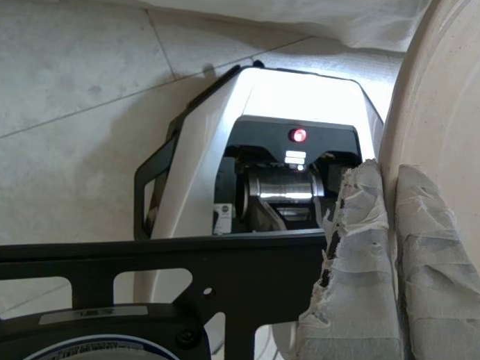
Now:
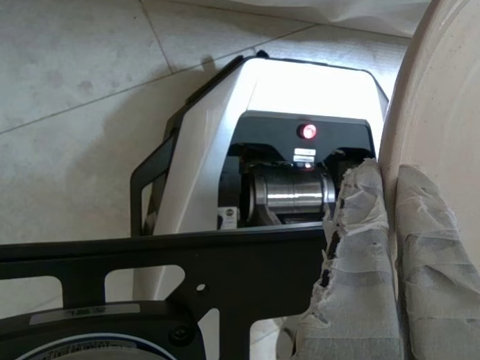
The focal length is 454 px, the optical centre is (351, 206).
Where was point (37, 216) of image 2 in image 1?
[47, 209]
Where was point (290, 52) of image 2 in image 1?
[286, 62]
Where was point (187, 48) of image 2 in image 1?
[190, 56]
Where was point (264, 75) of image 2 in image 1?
[259, 82]
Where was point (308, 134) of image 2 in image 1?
[298, 138]
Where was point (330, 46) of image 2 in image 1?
[323, 57]
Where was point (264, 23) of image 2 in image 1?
[261, 35]
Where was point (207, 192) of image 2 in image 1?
[204, 190]
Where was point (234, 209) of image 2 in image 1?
[229, 206]
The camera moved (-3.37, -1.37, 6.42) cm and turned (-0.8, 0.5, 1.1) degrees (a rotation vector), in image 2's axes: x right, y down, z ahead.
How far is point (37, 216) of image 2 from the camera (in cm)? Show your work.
In image 1: (47, 209)
Lens distortion: small
With the camera's turn undone = (47, 209) rotated by (0.8, -0.5, -1.1) degrees = (41, 209)
Shift in y = 209 - 216 = -7 px, too small to triangulate
Depth by eye ~ 86.4 cm
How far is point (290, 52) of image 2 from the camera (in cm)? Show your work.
In image 1: (286, 62)
Lens distortion: small
With the camera's turn undone = (286, 62) rotated by (0.8, -0.5, -1.1) degrees = (279, 56)
Shift in x = 279 - 290 = -11 px
Pixels from centre = 279 - 351 = -72 px
Depth = (focal length * move right - pixels from centre * move ahead) / shift = (454 * (-3.37) - (-72) * 6.42) / (-11) = (-1529.98 - (-462.24)) / (-11) = -1067.74 / (-11) = 97.1 cm
